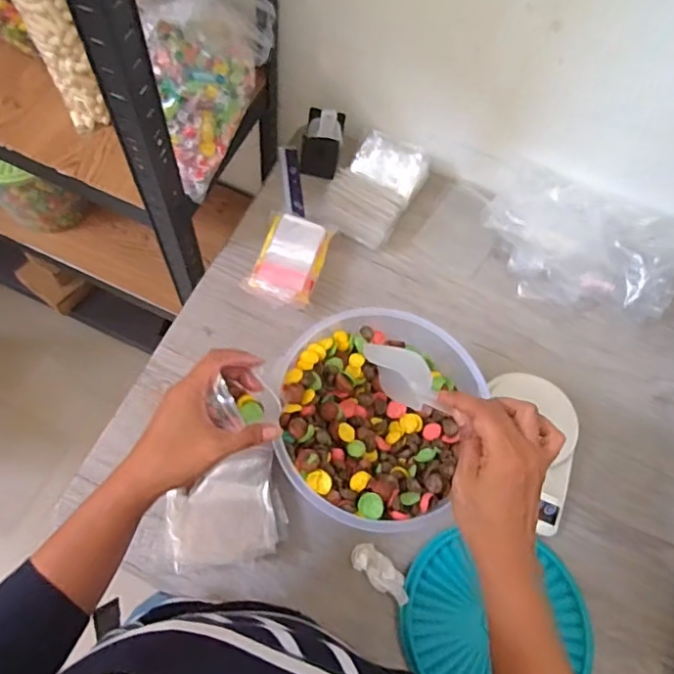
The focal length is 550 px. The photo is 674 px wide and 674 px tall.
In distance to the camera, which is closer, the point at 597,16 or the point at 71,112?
the point at 597,16

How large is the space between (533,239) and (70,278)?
1062mm

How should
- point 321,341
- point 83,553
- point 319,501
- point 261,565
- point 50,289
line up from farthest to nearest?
point 50,289 > point 261,565 > point 321,341 > point 319,501 > point 83,553

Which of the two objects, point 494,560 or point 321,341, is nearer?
point 494,560

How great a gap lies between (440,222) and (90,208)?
681 mm

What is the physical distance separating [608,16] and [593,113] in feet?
0.47

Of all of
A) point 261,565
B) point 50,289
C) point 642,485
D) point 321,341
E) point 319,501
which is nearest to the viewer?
point 319,501

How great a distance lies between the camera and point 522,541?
426 mm

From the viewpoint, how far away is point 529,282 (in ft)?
2.60

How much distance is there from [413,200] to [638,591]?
1.875 ft

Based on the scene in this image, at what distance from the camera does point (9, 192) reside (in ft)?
3.01

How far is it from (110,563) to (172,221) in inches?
16.94

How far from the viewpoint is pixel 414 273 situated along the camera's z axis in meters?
0.78

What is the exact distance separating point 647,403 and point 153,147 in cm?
69.7

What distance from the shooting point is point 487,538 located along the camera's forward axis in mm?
428

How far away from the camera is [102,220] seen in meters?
1.06

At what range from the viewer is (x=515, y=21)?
61.6 cm

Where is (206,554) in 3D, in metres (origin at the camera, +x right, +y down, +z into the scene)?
(-0.144, 0.237, 0.598)

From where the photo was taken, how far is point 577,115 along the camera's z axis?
70.7 centimetres

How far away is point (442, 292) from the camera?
0.79 metres

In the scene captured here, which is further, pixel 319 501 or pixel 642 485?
pixel 642 485

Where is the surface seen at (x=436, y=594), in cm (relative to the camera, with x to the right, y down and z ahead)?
(11.0, 28.7, 63.1)

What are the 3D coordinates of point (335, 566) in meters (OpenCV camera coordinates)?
(-0.004, 0.262, 0.635)
